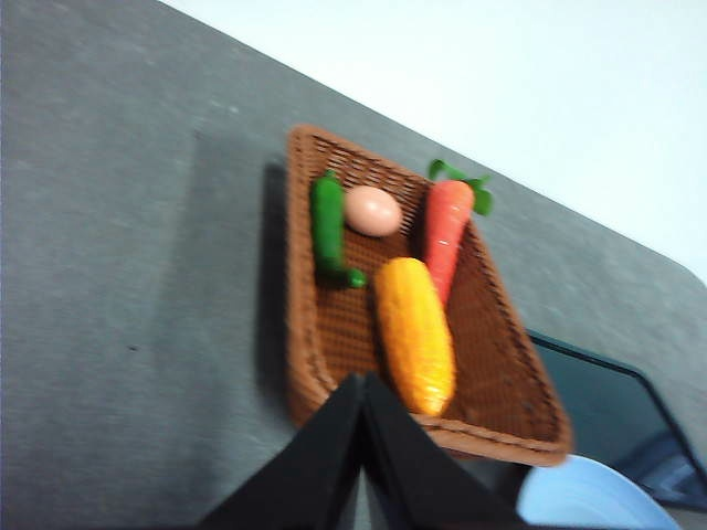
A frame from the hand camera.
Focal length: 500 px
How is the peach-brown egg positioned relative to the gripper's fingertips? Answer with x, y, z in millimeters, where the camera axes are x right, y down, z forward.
(9, -78, 321)

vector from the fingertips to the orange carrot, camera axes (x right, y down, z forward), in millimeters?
(77, -60, 329)

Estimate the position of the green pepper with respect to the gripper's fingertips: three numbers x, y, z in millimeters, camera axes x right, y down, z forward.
(-27, -60, 274)

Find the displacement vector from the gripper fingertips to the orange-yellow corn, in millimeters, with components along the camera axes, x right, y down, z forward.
(34, 15, 211)

